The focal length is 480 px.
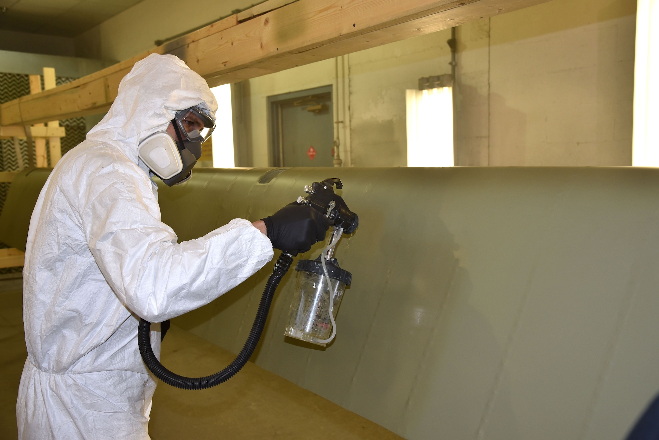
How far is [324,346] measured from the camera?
6.41ft

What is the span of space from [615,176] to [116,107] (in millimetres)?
1506

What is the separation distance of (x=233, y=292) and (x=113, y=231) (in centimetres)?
154

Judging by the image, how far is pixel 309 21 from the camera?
176 centimetres

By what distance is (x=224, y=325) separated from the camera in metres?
2.54

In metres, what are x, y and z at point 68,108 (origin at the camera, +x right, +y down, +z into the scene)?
(-1.93, -0.82, 3.55)

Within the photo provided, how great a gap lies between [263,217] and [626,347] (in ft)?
5.79

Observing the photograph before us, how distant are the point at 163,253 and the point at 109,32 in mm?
9063

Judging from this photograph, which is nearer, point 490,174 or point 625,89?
point 490,174

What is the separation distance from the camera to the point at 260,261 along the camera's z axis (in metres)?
1.15

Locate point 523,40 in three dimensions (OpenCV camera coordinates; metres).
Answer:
(1.58, -1.47, 3.92)

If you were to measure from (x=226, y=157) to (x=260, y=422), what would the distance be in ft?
5.83

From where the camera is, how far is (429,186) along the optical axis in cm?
188

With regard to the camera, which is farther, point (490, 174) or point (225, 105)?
point (225, 105)

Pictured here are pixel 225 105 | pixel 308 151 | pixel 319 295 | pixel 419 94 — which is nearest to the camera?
pixel 319 295

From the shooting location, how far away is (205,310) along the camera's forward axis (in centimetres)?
269

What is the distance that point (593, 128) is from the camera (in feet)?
11.8

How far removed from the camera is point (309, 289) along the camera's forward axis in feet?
5.31

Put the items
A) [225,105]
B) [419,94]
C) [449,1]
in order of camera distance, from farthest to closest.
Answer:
[419,94], [225,105], [449,1]

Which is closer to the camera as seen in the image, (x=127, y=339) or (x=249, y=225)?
(x=249, y=225)

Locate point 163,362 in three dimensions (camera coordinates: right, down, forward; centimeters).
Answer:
(-113, 97, 329)

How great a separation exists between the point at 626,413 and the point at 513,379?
285 mm

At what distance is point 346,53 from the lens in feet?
6.18
